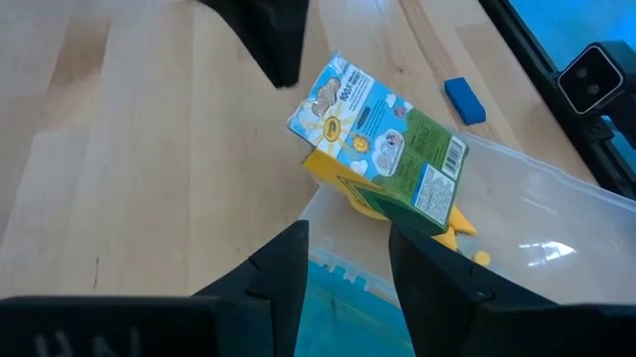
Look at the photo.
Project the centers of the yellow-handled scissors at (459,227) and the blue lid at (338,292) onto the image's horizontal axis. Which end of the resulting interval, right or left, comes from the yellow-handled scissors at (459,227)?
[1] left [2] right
[2]
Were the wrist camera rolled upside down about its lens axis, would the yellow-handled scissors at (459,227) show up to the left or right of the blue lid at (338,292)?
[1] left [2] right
[1]
